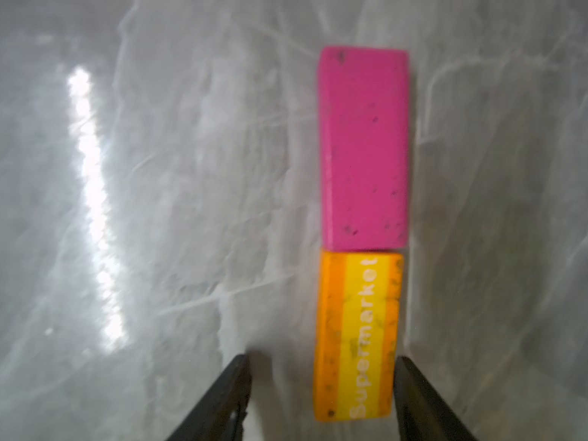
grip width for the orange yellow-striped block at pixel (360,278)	1.2 in.
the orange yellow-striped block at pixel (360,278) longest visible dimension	2.3 in.
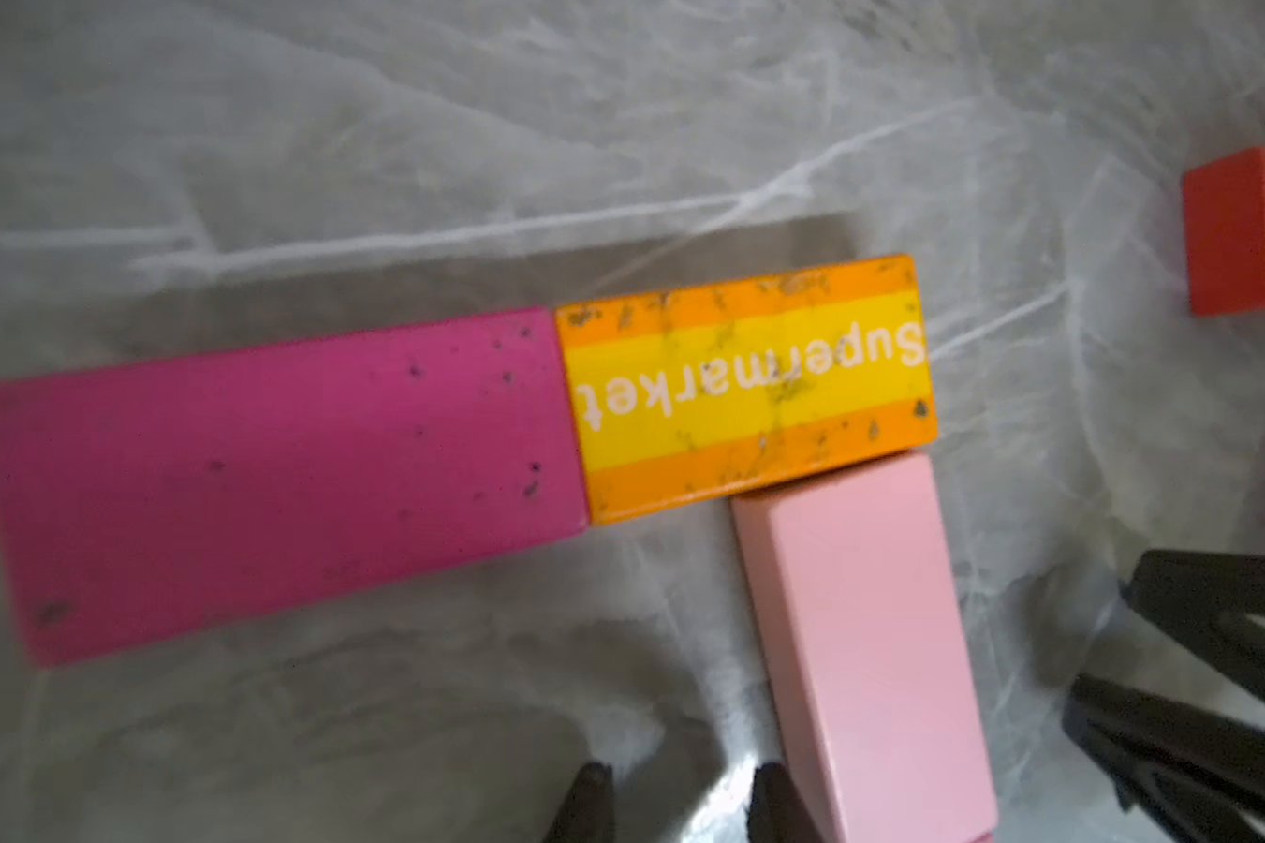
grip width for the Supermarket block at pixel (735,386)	1.1 in.
